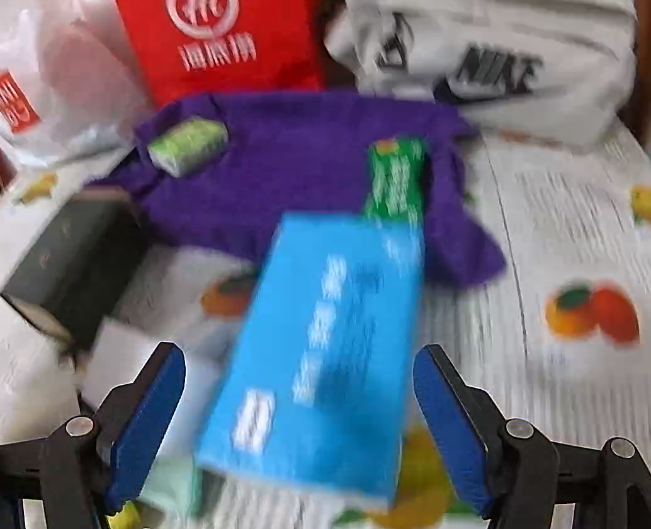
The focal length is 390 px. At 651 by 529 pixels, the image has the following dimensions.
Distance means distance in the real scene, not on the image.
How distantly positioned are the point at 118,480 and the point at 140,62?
19.59 inches

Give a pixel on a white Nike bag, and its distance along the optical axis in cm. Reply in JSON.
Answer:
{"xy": [493, 60], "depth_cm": 31.3}

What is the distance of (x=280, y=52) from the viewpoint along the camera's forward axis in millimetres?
390

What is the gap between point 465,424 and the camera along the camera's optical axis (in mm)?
76

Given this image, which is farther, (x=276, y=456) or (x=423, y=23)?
(x=423, y=23)

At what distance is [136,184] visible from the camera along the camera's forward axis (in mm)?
361

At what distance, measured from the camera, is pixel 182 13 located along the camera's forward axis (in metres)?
0.35

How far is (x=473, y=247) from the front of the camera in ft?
0.83

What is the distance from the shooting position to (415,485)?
0.597 feet

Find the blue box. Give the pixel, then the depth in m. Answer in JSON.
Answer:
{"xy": [323, 343], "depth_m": 0.181}

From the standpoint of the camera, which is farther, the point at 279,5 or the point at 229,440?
the point at 279,5

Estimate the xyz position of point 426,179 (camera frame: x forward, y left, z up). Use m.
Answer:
(0.308, -0.084, 0.070)

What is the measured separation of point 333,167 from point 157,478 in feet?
0.97

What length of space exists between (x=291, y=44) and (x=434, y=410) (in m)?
0.41

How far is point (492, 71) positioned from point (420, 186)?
0.493 ft

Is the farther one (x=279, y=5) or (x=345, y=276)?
(x=279, y=5)

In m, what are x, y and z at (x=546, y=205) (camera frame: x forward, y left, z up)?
(0.302, -0.198, 0.050)

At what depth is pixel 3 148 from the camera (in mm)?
641

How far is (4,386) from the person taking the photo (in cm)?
23.5
